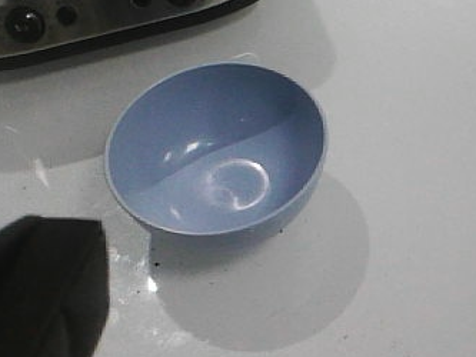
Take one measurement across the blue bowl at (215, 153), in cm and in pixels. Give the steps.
Actual size: about 13.2 cm
Edges: (106, 149), (325, 149)
Size in the image = 325 - 106 = 219 px
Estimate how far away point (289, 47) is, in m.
0.553
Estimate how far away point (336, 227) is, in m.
0.441
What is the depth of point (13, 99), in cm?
53.4
